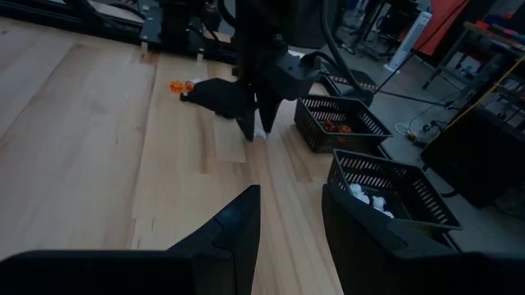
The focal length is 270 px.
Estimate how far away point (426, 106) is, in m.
3.381
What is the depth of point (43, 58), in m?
0.397
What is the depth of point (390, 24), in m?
4.052
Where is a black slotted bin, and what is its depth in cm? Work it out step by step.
Pixel: (317, 107)
Endpoints: (295, 123), (381, 123)
Span in pixels = 381 - 295 = 86 px
Physical span ≈ 16.0 cm
Depth = focal length · physical span / span in pixels = 270 · 16.0 / 86 = 50.2 cm
